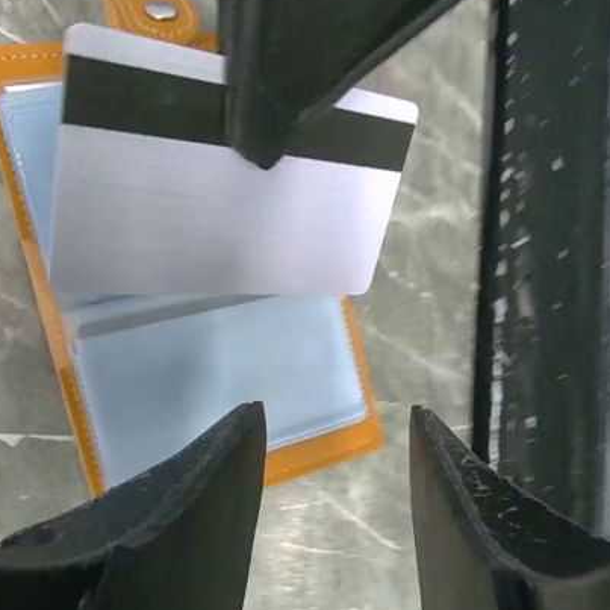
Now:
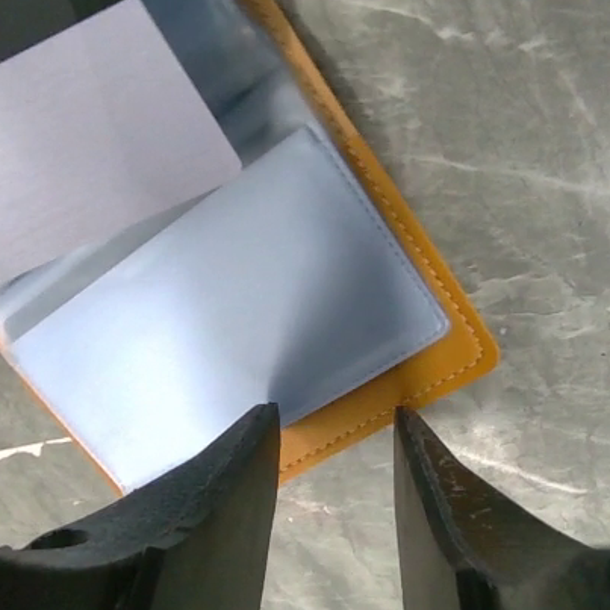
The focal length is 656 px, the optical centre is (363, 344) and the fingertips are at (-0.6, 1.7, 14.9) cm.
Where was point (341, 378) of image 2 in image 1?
[294, 432]
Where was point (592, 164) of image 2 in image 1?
[438, 357]
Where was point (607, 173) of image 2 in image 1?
[443, 363]
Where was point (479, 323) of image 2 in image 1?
[375, 420]
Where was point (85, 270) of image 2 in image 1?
[161, 311]
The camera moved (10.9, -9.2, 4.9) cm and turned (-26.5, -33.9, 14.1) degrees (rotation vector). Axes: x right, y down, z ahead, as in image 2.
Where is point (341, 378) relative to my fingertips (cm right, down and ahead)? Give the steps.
Same point in image 1: (294, 432)
Lens distortion: small
Without the rotation = (294, 432) rotated by (26.5, 33.9, -14.1) degrees = (707, 64)
Parallax in x = 707 − 341 = 366 px
Pixels from centre = 707 − 363 = 344 px
Depth = (focal length × move right − pixels from centre × move ahead) ÷ parallax = (656 × 10.9 − 344 × 4.9) ÷ 366 = (7150.4 − 1685.6) ÷ 366 = 5464.8 ÷ 366 = 14.9 cm
Right of the camera = (x − centre x) × depth ÷ focal length = (341 − 363) × 14.9 ÷ 656 = -0.5 cm
Down from the camera = (y − centre y) × depth ÷ focal length = (378 − 344) × 14.9 ÷ 656 = 0.8 cm
From the fingertips = (right, down, depth) − fingertips = (-0.5, 0.8, 14.9) − (-0.6, 1.7, 14.9) = (0.1, -0.9, 0.0) cm
Between the fingers? maybe
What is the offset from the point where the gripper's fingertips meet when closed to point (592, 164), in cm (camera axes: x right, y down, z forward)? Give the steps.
Same point in image 1: (438, 357)
Lens distortion: small
Without the rotation = (438, 357) rotated by (26.5, 33.9, -14.1) degrees = (926, -123)
Parallax in x = 926 − 592 = 334 px
Pixels from centre = 926 − 363 = 563 px
Depth = (focal length × move right − pixels from centre × move ahead) ÷ parallax = (656 × 10.9 − 563 × 4.9) ÷ 334 = (7150.4 − 2758.7) ÷ 334 = 4391.7 ÷ 334 = 13.1 cm
Right of the camera = (x − centre x) × depth ÷ focal length = (592 − 363) × 13.1 ÷ 656 = 4.6 cm
Down from the camera = (y − centre y) × depth ÷ focal length = (164 − 344) × 13.1 ÷ 656 = -3.6 cm
From the fingertips = (right, down, depth) − fingertips = (4.6, -3.6, 13.1) − (-0.6, 1.7, 14.9) = (5.2, -5.3, -1.8) cm
Between the fingers? no
